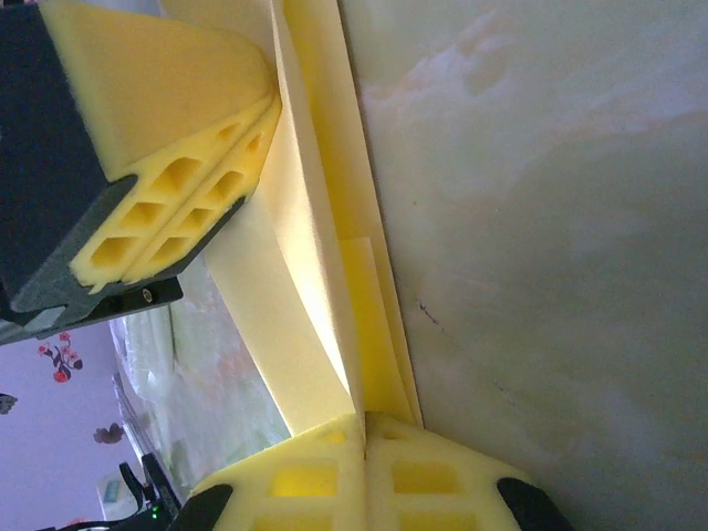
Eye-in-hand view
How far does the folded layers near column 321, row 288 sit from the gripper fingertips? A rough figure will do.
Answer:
~3 cm.
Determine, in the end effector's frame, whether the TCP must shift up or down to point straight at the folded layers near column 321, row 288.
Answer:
Up.
